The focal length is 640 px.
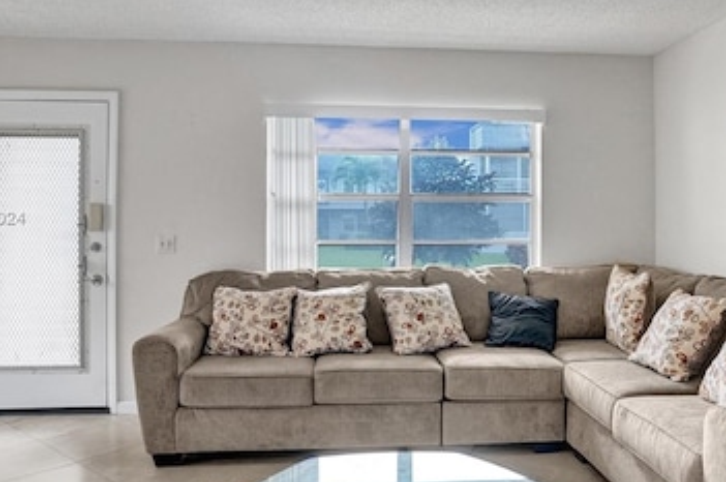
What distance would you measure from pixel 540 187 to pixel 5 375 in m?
3.71

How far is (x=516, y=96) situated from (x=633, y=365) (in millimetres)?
2027

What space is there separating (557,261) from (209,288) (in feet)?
7.56

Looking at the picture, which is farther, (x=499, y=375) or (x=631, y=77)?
(x=631, y=77)

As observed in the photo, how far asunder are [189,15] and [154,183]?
1.13 meters

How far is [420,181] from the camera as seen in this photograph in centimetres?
444

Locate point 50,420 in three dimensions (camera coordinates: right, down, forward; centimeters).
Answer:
(-192, 111, 424)

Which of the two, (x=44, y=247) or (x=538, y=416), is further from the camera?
(x=44, y=247)

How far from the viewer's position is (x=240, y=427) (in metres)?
3.39

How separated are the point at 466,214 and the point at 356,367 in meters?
1.58

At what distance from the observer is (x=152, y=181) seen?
4.32 metres

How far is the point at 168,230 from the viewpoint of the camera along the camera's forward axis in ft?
14.2

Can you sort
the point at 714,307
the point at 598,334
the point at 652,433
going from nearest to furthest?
the point at 652,433 → the point at 714,307 → the point at 598,334

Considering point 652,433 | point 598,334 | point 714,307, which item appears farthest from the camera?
point 598,334

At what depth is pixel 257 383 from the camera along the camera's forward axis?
337 cm

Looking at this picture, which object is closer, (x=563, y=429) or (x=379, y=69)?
(x=563, y=429)

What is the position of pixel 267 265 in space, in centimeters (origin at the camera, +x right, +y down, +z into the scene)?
(-62, 16, 437)

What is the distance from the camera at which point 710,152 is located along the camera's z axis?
12.0ft

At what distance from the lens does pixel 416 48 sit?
4.31 m

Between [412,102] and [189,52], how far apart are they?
1.50 meters

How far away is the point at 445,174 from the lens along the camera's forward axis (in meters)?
4.46

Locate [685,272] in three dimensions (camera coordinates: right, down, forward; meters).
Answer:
(2.08, 0.20, 3.98)

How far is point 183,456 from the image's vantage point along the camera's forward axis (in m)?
3.45
